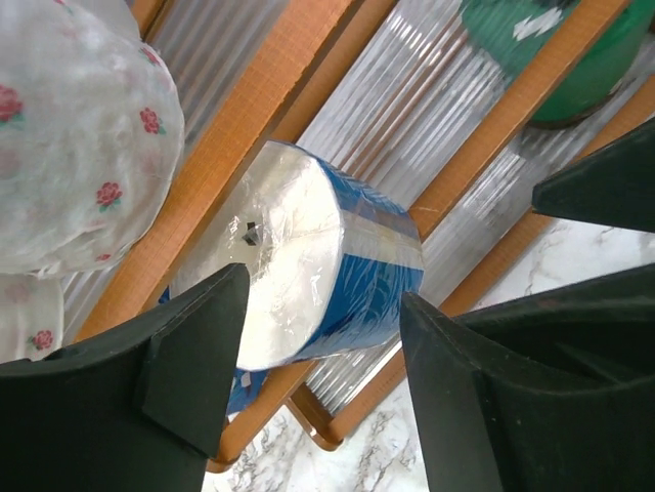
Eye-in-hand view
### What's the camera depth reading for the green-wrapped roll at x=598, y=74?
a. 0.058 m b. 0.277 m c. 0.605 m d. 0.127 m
b

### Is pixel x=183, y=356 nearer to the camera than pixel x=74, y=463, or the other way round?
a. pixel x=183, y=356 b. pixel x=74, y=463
b

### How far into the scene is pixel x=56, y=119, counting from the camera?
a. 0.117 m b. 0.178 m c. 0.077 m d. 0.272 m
a

